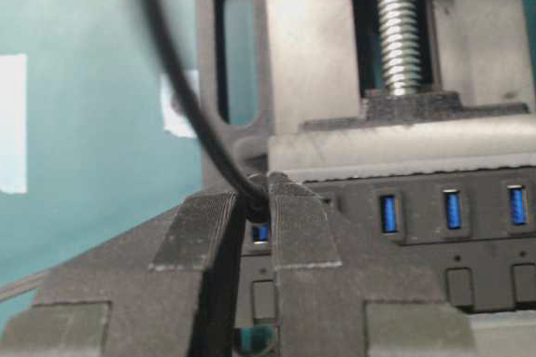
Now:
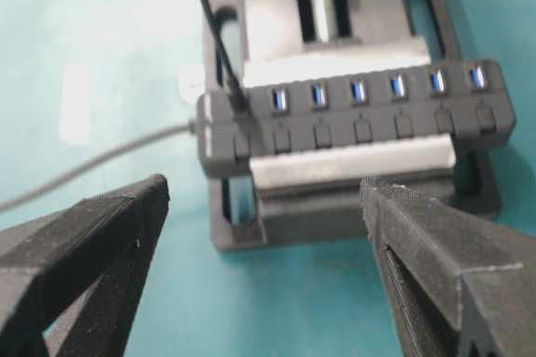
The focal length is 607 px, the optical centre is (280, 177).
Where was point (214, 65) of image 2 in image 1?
[213, 78]
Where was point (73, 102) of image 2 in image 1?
[1, 121]
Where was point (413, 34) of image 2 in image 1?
[528, 53]
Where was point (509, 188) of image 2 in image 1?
out of view
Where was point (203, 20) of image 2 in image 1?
out of view
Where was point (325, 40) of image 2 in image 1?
[399, 92]
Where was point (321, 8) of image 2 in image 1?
[394, 21]
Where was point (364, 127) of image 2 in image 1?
[461, 278]
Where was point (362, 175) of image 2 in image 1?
out of view
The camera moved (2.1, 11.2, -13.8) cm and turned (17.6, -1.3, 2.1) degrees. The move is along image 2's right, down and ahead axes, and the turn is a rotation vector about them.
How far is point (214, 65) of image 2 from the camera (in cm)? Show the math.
Match in image 1: (213, 78)
Lens distortion: small
Without the rotation = (213, 78) rotated by (-17.6, 1.3, -2.1) degrees = (227, 268)
Parallax in y = 268 - 65 = 203 px
Pixels from centre = 268 - 177 = 91 px
Depth = (focal length × move down - pixels from centre × move ahead) / parallax = (607 × 11.2 - 91 × (-13.8)) / 203 = (6798.4 - (-1255.8)) / 203 = 8054.2 / 203 = 39.7 cm
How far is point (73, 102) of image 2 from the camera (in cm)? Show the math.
Match in image 1: (1, 121)
Lens distortion: small
Without the rotation = (1, 121) rotated by (-17.6, 1.3, -2.1) degrees = (13, 320)
Parallax in y = 320 - 102 = 218 px
Pixels from centre = 320 - 177 = 143 px
Depth = (focal length × move down - pixels from centre × move ahead) / parallax = (607 × 11.2 - 143 × (-13.8)) / 218 = (6798.4 - (-1973.4)) / 218 = 8771.8 / 218 = 40.2 cm
